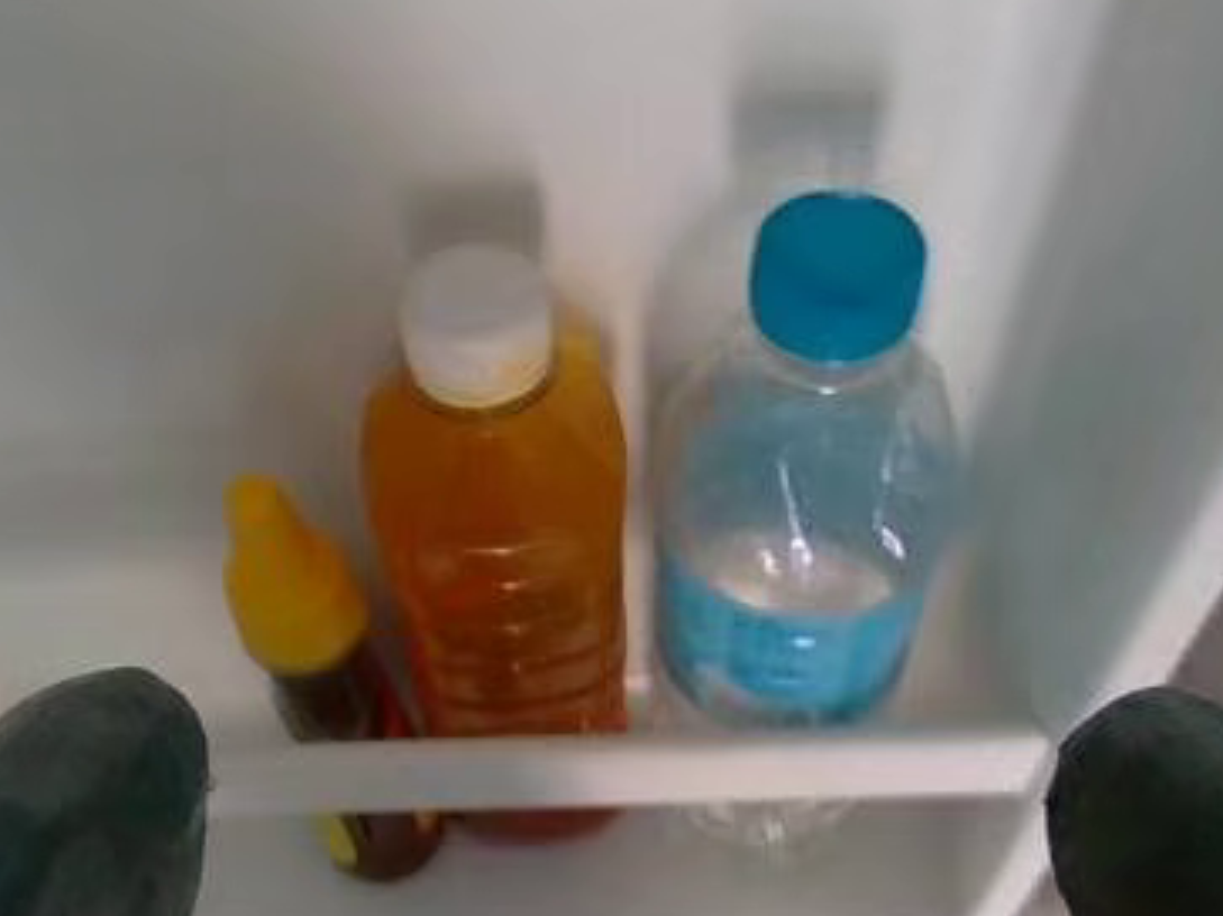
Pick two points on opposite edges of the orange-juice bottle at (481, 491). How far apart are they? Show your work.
True size: about 5.5 cm
Edges: (368, 491), (624, 491)
Apparent size = 624 - 368 = 256 px
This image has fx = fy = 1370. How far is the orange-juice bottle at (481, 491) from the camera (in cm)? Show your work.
Distance from the camera = focal length * true size / apparent size = 1370 * 5.5 / 256 = 29.4 cm
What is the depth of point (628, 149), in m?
0.25
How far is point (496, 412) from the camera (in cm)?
26.2
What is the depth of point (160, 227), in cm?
26.2
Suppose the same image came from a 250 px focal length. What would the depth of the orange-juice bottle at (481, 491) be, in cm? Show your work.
Distance from the camera = focal length * true size / apparent size = 250 * 5.5 / 256 = 5.4 cm
